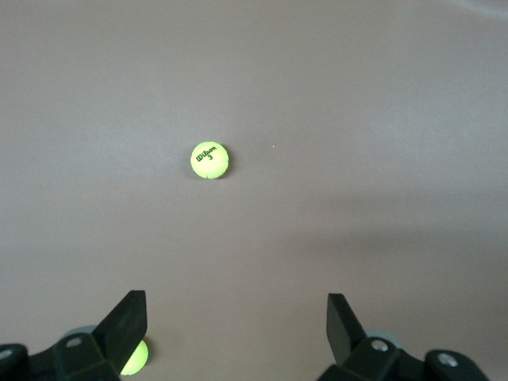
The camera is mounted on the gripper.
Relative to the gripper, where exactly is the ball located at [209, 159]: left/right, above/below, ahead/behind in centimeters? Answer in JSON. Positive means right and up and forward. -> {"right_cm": -7.4, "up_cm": 9.0, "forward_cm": 38.8}
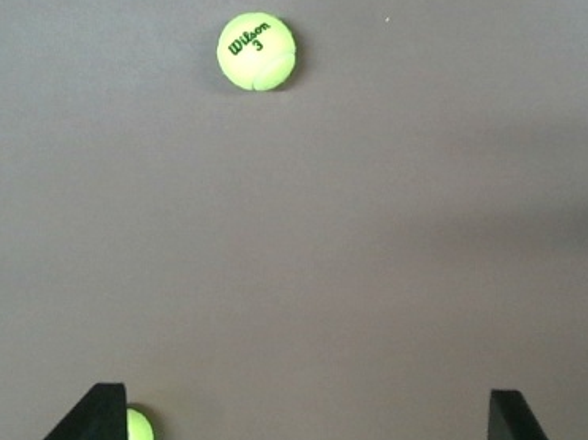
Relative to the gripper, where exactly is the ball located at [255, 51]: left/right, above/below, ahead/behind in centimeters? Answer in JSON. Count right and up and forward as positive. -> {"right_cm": -6.8, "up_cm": 15.0, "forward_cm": 37.2}
